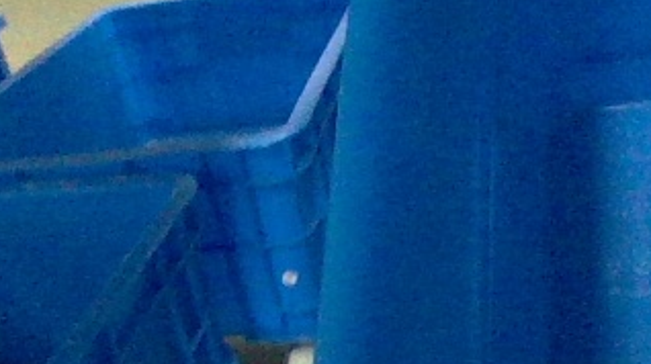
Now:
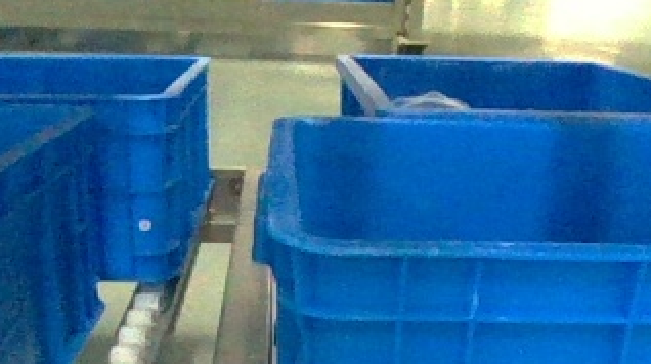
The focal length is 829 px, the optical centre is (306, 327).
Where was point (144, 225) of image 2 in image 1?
[288, 279]
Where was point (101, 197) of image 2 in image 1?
[233, 253]
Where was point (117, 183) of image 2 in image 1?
[249, 237]
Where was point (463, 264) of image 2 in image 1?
out of view
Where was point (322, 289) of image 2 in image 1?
out of view
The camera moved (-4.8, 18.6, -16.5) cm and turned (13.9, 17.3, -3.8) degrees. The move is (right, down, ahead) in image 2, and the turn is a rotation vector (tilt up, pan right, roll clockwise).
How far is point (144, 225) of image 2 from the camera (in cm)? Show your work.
Match in image 1: (288, 279)
Lens distortion: small
With the camera's turn undone = (288, 279) rotated by (-13.9, -17.3, 3.8) degrees = (21, 476)
Shift in y = 476 - 225 = 251 px
Pixels from centre = 476 - 327 = 149 px
Depth = (focal length * move down - pixels from centre * move ahead) / shift = (829 * 18.6 - 149 * (-16.5)) / 251 = (15419.4 - (-2458.5)) / 251 = 17877.9 / 251 = 71.2 cm
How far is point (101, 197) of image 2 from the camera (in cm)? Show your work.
Match in image 1: (233, 253)
Lens distortion: small
With the camera's turn undone = (233, 253) rotated by (-13.9, -17.3, 3.8) degrees = (-39, 445)
Shift in y = 445 - 197 = 248 px
Pixels from centre = 445 - 327 = 118 px
Depth = (focal length * move down - pixels from centre * move ahead) / shift = (829 * 18.6 - 118 * (-16.5)) / 248 = (15419.4 - (-1947)) / 248 = 17366.4 / 248 = 70.0 cm
